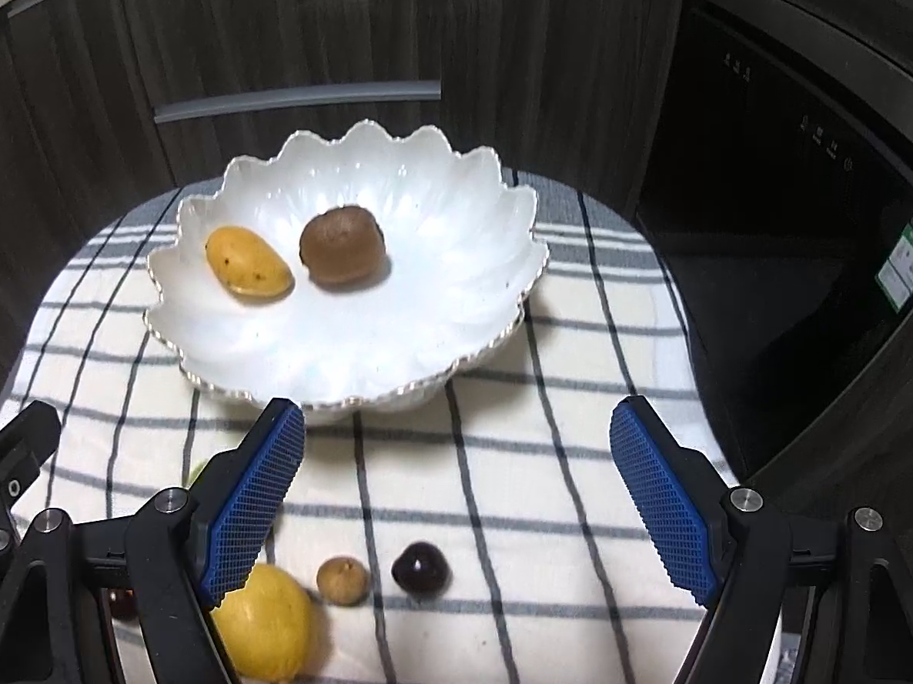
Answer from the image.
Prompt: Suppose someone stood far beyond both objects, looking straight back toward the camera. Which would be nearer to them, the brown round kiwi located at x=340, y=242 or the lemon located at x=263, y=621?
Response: the brown round kiwi

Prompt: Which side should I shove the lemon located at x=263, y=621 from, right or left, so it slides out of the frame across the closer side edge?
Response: right

